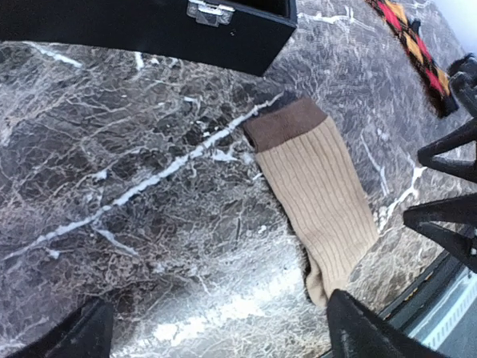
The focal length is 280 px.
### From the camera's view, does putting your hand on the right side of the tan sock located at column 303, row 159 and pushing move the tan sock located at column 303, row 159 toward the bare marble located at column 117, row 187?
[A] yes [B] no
[A] yes

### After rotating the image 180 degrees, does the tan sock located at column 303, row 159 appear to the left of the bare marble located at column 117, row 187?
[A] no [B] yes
[B] yes

